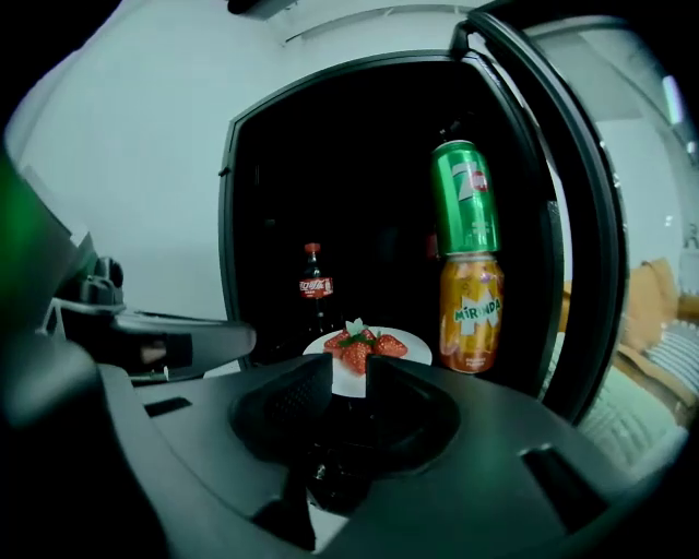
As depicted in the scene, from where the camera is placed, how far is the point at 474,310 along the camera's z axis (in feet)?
0.396

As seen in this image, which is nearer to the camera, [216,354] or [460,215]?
[216,354]

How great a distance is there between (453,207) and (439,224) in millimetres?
24

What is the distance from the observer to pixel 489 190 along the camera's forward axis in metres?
0.110

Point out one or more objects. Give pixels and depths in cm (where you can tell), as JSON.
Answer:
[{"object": "open fridge", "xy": [226, 217], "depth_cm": 17.7}, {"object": "green can", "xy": [464, 197], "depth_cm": 11.9}, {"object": "cola bottle", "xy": [316, 287], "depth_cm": 26.7}, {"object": "door", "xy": [595, 252]}, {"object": "orange can", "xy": [469, 310], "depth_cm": 12.4}]

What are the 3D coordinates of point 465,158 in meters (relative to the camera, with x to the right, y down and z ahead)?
(0.104, -0.106, 0.111)

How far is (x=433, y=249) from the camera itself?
254 mm

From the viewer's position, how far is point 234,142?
16.7cm

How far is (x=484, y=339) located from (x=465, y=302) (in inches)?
1.49

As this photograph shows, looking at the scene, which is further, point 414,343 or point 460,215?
point 414,343

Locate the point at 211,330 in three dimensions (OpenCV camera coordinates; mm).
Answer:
(-87, 34, 83)

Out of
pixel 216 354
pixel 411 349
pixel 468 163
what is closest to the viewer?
pixel 216 354

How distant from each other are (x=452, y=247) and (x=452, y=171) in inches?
2.79

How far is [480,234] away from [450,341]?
4.05 inches

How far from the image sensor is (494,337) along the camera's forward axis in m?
0.116

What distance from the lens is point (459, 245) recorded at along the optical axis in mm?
132

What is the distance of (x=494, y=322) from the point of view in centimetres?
11.5

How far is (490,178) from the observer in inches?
4.36
